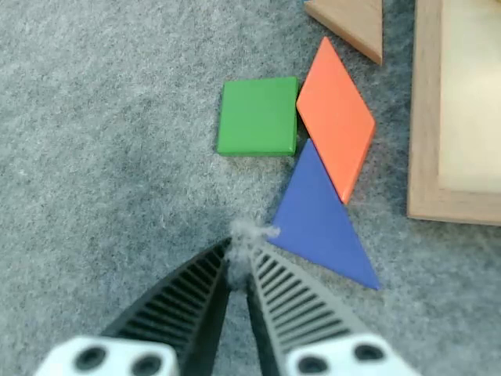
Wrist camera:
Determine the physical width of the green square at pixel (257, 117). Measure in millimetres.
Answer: roughly 38 mm
